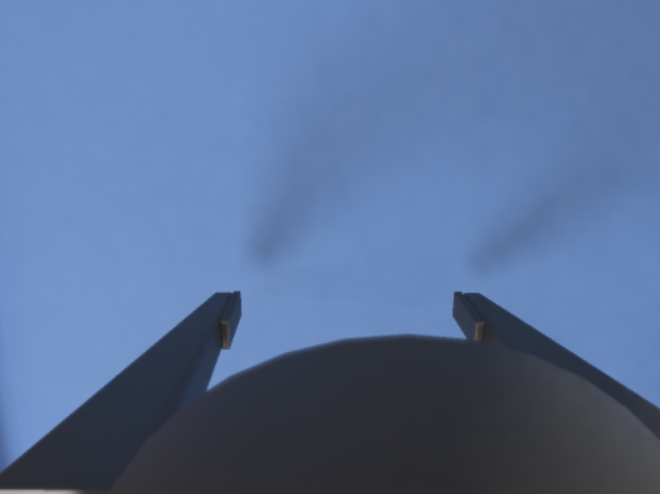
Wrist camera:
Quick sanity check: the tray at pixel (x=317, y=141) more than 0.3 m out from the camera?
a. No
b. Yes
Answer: a.
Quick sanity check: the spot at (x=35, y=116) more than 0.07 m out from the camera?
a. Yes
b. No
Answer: a.
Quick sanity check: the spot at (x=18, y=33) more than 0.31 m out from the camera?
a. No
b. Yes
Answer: a.
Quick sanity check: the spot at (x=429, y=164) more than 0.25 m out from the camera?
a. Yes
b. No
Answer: b.
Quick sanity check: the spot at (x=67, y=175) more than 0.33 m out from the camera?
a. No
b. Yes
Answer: a.
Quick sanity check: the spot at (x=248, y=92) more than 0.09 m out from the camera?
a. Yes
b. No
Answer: a.
